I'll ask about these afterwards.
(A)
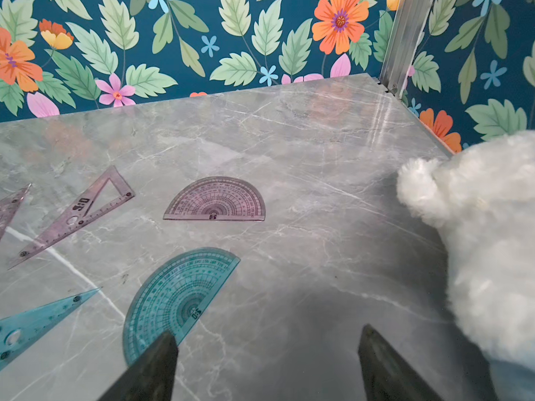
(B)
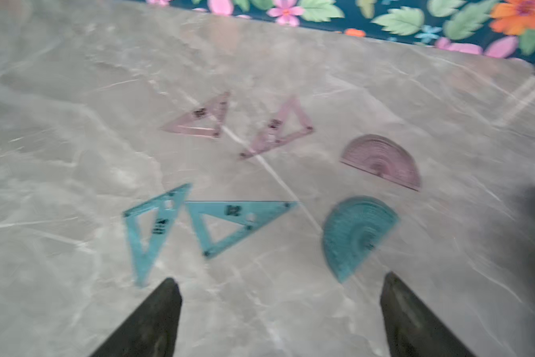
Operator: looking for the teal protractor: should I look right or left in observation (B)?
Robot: right
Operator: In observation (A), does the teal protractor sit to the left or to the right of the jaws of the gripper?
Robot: left
